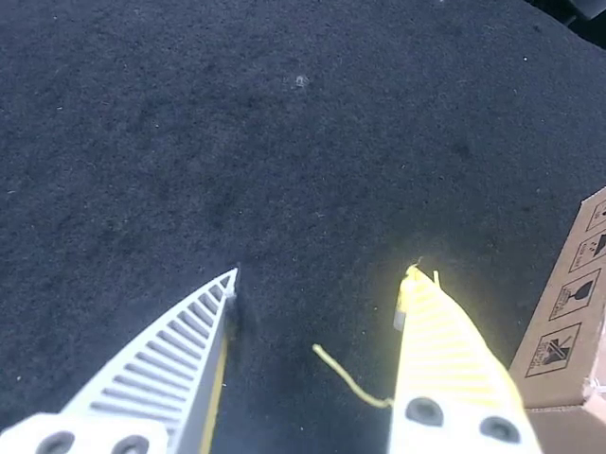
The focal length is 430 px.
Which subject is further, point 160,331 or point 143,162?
point 143,162

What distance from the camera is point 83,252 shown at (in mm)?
176

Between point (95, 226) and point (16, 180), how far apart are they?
0.132ft

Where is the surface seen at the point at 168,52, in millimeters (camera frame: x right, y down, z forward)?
(-67, -91, 235)

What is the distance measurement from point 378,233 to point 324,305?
0.154 ft

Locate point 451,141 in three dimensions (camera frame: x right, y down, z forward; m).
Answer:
(0.090, -0.045, 0.246)

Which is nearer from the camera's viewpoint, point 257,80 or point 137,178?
point 137,178

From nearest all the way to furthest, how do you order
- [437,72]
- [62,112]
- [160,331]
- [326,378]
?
[160,331] → [326,378] → [62,112] → [437,72]

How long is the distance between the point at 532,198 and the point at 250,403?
185 millimetres

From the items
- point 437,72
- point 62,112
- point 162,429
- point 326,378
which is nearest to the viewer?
point 162,429

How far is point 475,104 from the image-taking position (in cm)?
26.5

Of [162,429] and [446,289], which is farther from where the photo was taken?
[446,289]

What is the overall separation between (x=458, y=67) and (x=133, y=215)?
0.721 feet

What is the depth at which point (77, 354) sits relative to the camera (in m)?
0.159

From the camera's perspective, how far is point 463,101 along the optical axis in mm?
264

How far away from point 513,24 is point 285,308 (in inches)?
10.94

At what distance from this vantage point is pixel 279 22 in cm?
26.4

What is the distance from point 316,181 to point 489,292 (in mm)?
98

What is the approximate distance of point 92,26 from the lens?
0.233m

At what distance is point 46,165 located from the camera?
19.0 centimetres

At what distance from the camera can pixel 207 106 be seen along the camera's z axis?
0.733 ft

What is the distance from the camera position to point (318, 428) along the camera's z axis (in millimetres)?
163

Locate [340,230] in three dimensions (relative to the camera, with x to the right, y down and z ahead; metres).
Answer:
(0.023, 0.005, 0.204)
